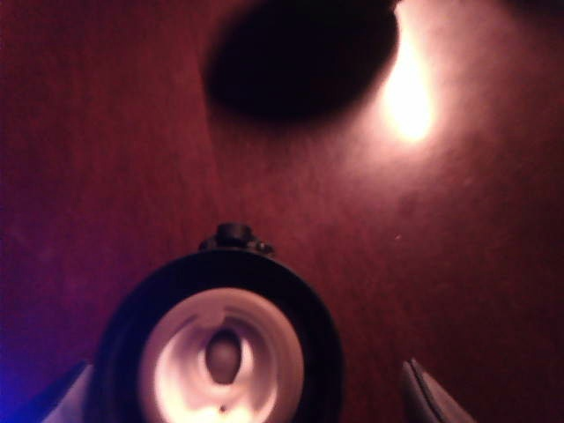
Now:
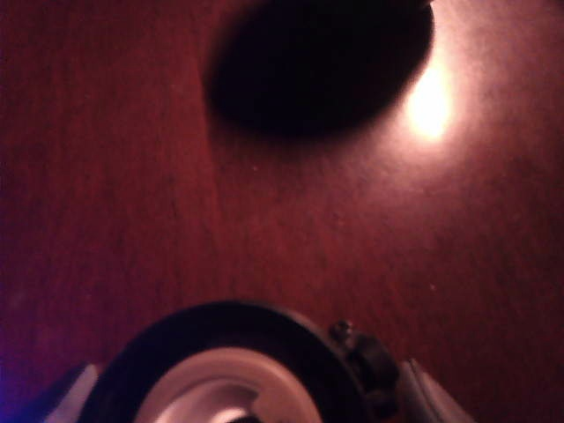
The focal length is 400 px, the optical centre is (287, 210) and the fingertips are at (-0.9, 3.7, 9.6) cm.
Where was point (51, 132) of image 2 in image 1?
[72, 119]
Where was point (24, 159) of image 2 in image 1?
[49, 141]
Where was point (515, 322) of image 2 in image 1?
[466, 263]
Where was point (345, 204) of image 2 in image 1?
[325, 173]
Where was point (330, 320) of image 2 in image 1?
[312, 265]
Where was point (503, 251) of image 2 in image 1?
[457, 208]
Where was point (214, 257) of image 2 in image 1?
[215, 217]
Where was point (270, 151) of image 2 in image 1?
[261, 131]
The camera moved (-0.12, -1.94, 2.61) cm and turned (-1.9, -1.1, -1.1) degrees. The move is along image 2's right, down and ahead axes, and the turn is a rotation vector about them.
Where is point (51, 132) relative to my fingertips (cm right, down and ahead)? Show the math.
Same point in image 1: (72, 119)
Lens distortion: small
With the camera's turn undone = (72, 119) rotated by (1.9, 1.1, 1.1) degrees = (82, 102)
Parallax in x = 82 - 51 = 31 px
Pixels from centre = 82 - 287 = -205 px
Depth = (focal length × move right - pixels from centre × move ahead) / parallax = (400 × (-0.12) - (-205) × 2.61) / 31 = (-48 - (-535.05)) / 31 = 487.05 / 31 = 15.7 cm
Right of the camera = (x - centre x) × depth / focal length = (51 - 287) × 15.7 / 400 = -9.3 cm
Down from the camera = (y - centre y) × depth / focal length = (132 - 210) × 15.7 / 400 = -3.1 cm
Offset = (right, down, depth) - fingertips = (-9.3, -3.1, 15.7) - (-0.9, 3.7, 9.6) = (-8.4, -6.8, 6.1) cm
If I closed now, would that point be between the fingertips? no
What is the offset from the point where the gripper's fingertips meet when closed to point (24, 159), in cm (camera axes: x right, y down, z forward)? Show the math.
Same point in image 1: (49, 141)
Lens distortion: small
With the camera's turn undone = (49, 141) rotated by (1.9, 1.1, 1.1) degrees = (59, 124)
Parallax in x = 59 - 24 = 35 px
Pixels from centre = 59 - 287 = -228 px
Depth = (focal length × move right - pixels from centre × move ahead) / parallax = (400 × (-0.12) - (-228) × 2.61) / 35 = (-48 - (-595.08)) / 35 = 547.08 / 35 = 15.6 cm
Right of the camera = (x - centre x) × depth / focal length = (24 - 287) × 15.6 / 400 = -10.3 cm
Down from the camera = (y - centre y) × depth / focal length = (159 - 210) × 15.6 / 400 = -2.0 cm
Offset = (right, down, depth) - fingertips = (-10.3, -2.0, 15.6) - (-0.9, 3.7, 9.6) = (-9.4, -5.7, 6.0) cm
If I closed now, would that point be between the fingertips? no
